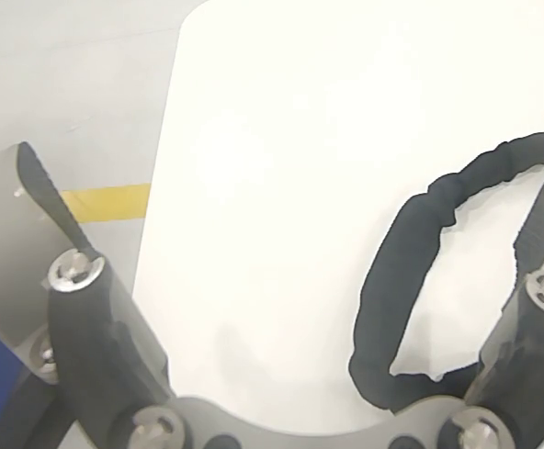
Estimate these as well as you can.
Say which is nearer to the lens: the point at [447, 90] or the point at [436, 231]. the point at [436, 231]
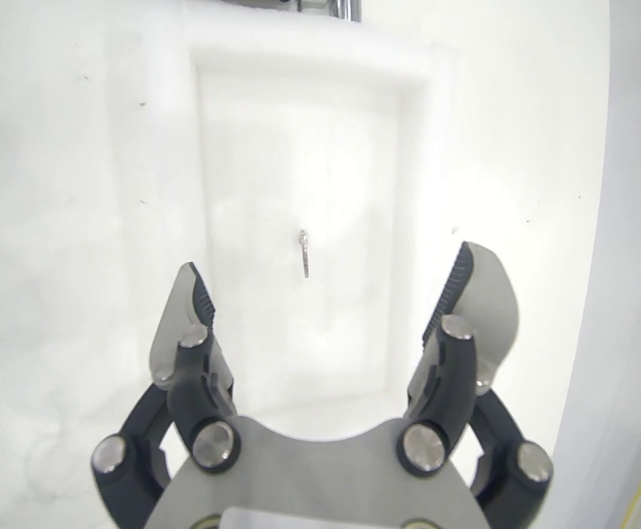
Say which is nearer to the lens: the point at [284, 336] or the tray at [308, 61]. the tray at [308, 61]
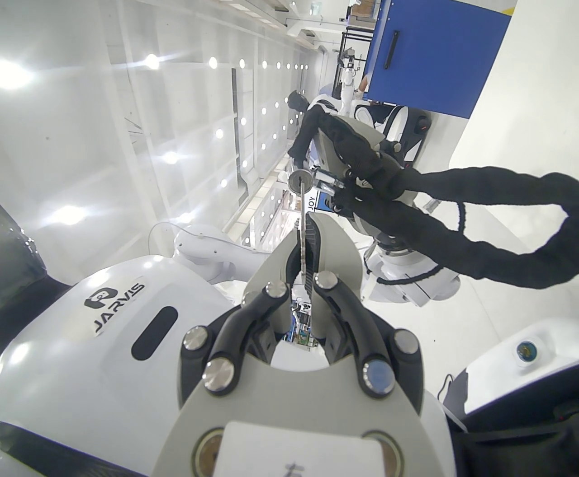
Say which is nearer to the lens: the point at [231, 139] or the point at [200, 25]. the point at [200, 25]
